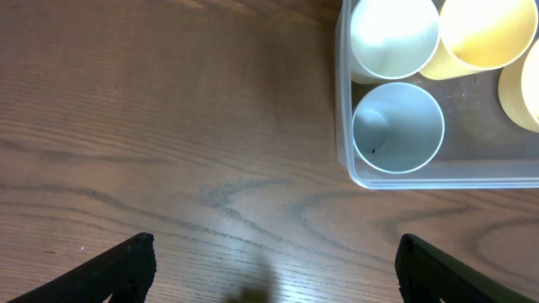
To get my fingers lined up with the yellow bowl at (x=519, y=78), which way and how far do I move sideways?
24.4 cm right.

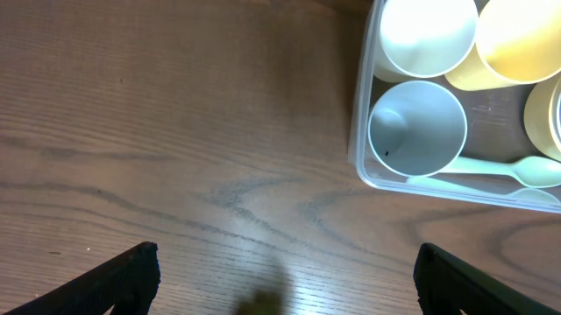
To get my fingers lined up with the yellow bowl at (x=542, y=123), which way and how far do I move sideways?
24.7 cm right.

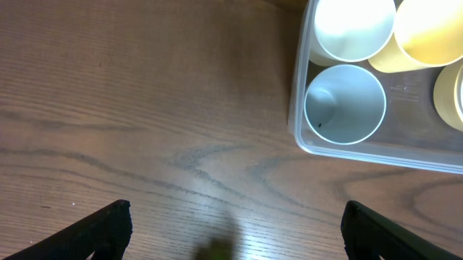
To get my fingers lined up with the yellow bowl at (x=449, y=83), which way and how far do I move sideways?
25.1 cm right.

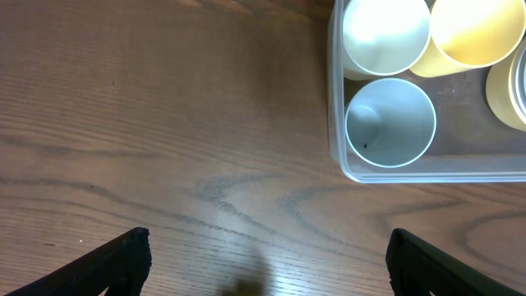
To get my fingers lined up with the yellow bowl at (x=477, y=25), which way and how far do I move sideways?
19.4 cm right.

